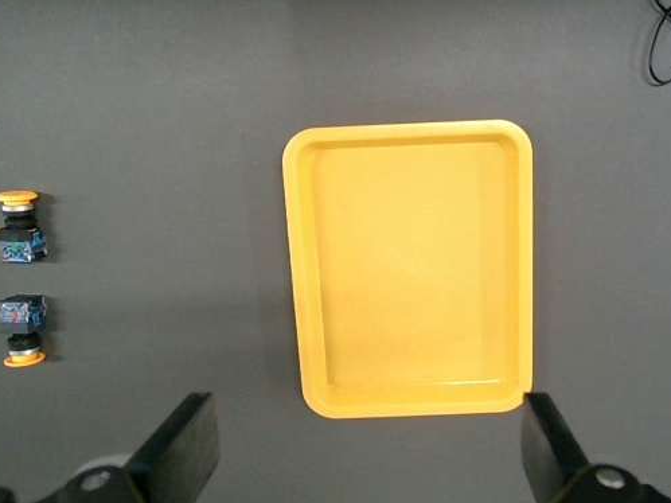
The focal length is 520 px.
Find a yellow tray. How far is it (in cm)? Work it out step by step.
Location: (412, 215)
Opposite edges: (406, 124), (417, 414)
Span in pixels = sqrt((417 - 406)^2 + (414 - 124)^2) = 290 px
Physical span ≈ 33.3 cm
Depth = focal length * physical span / span in pixels = 520 * 33.3 / 290 = 59.7 cm
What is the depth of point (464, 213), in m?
0.586
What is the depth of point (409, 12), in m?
0.552
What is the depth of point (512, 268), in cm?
58.9
